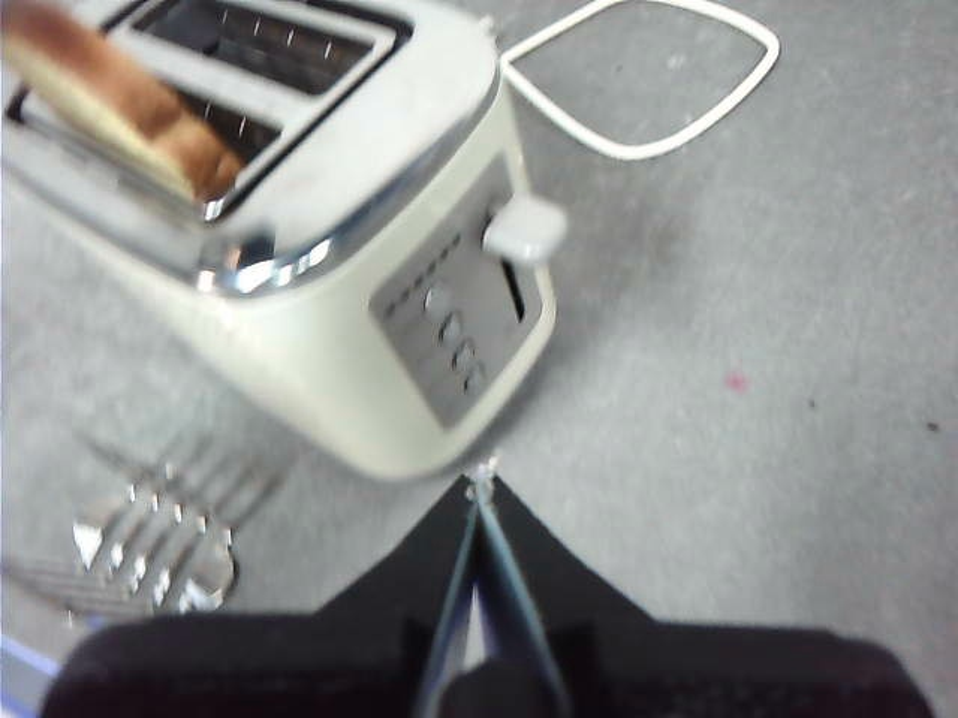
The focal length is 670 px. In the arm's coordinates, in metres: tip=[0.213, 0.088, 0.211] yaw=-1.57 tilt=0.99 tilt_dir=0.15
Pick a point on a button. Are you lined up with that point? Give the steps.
Button: pixel (524, 229)
Going straight down, the gripper lands at: (586, 675)
Offset right in the picture ≈ 0.000 m
Offset up in the picture ≈ 0.132 m
Picture right, in the arm's axes = (cos(yaw), sin(yaw)) = (cos(-1.57), sin(-1.57)) = (0.001, -1.000)
Picture up, in the arm's axes = (-sin(yaw), cos(yaw)) = (1.000, 0.001)
Move = offset right × picture right + offset up × picture up = 0.000 × (0.001, -1.000) + 0.132 × (1.000, 0.001) = (0.132, 0.000) m
Target = tip + move = (0.213, 0.088) + (0.132, 0.000) = (0.345, 0.088) m
Distance to move = √(0.132² + 0.000²) = 0.132 m
Lined up (within 0.02 m)? 0.132 ≥ 0.02, so no
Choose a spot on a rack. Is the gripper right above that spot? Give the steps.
Rack: pixel (148, 531)
Going straight down, the gripper lands at: (586, 675)
Offset right in the picture ≈ -0.240 m
Offset up in the picture ≈ 0.080 m
Picture right, in the arm's axes = (cos(yaw), sin(yaw)) = (cos(-1.57), sin(-1.57)) = (0.001, -1.000)
Picture up, in the arm's axes = (-sin(yaw), cos(yaw)) = (1.000, 0.001)
Move = offset right × picture right + offset up × picture up = -0.240 × (0.001, -1.000) + 0.080 × (1.000, 0.001) = (0.080, 0.240) m
Target = tip + move = (0.213, 0.088) + (0.080, 0.240) = (0.293, 0.328) m
Distance to move = √(0.080² + 0.240²) = 0.253 m
Lined up (within 0.02 m)? 0.253 ≥ 0.02, so no
